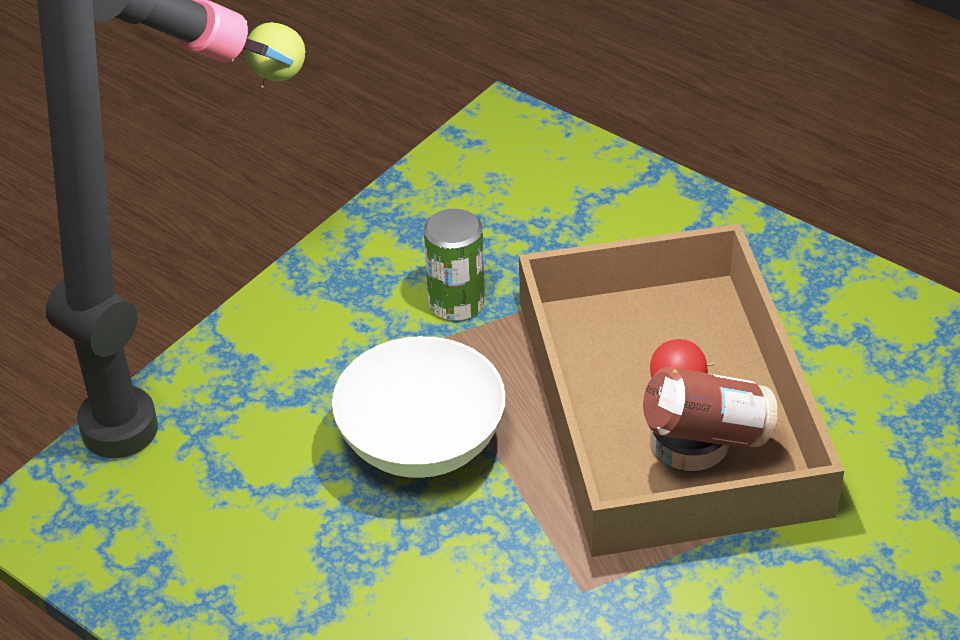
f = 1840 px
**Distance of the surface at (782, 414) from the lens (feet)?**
Approximately 6.6 feet.

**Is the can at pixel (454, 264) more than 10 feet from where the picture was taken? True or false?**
False.

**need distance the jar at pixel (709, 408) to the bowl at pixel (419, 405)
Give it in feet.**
Approximately 1.1 feet.

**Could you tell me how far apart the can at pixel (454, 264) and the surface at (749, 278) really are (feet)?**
Approximately 1.1 feet.

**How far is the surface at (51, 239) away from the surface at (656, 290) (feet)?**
Approximately 5.0 feet.

